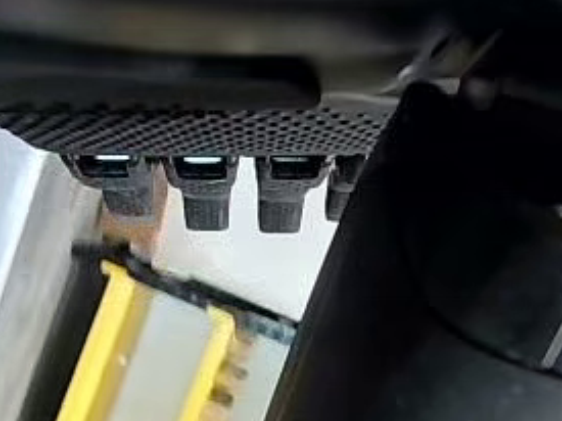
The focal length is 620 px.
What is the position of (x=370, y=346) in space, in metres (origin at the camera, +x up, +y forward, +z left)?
(-0.014, 0.061, -0.009)

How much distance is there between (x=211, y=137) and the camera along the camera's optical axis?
94 mm

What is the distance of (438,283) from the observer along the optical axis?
0.182 feet

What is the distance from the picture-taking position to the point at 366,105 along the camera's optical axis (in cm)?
6.8

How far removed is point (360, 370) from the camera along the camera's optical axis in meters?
0.06

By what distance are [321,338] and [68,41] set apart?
0.04 meters

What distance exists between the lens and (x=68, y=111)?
78 millimetres

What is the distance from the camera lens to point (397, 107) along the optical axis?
63 millimetres

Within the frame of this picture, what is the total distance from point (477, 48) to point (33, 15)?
37mm

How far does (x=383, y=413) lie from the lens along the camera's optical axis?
6.1 centimetres

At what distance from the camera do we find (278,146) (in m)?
0.10

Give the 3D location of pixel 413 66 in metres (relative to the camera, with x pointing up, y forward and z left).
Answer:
(0.013, 0.057, -0.012)

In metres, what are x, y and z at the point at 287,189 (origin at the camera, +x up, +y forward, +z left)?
(0.005, 0.146, -0.001)

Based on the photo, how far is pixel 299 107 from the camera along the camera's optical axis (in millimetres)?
67
